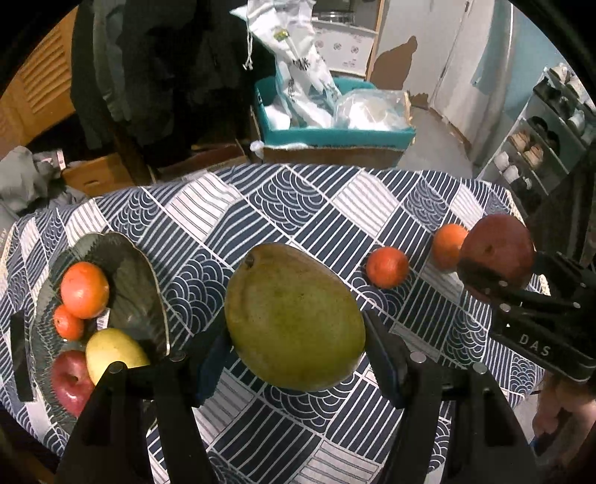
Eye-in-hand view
depth of point [200, 371]
Measure in centimeters. Answer: 6.6 cm.
Range to point [405, 186]? Measure in centimeters. Answer: 29.6 cm.
How far from point [271, 218] is point [200, 371]? Measure in centimeters. Answer: 20.3 cm.
Along the viewing direction, how far away is point [297, 73]? Measure in centimeters. Answer: 35.7 cm.
How far from the camera would you say point [232, 116] is? Measure in centimeters. Answer: 52.2 cm.
In this picture, how far from the camera is point [271, 218]? Measure in centimeters. Answer: 25.3 cm.
